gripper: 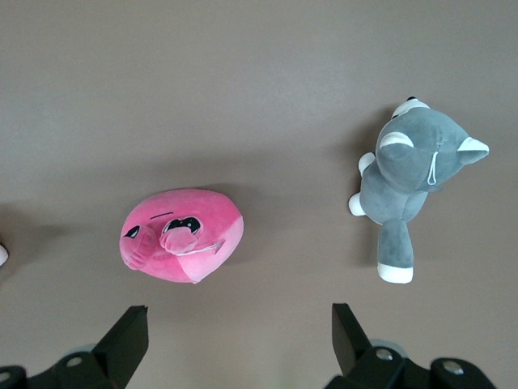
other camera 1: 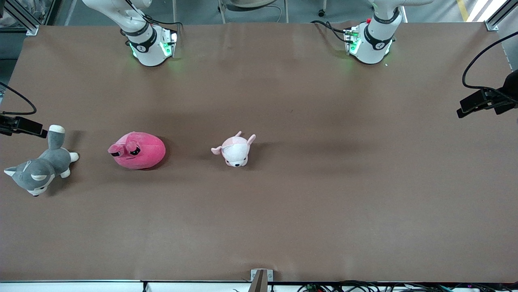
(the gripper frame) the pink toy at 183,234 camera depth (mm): 377
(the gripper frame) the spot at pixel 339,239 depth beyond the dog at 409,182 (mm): 154
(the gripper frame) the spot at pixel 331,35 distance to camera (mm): 501
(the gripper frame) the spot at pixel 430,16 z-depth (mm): 496
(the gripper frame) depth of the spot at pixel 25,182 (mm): 550
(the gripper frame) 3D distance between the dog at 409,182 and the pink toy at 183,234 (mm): 308
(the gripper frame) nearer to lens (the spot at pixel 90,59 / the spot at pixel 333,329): spot at pixel 333,329
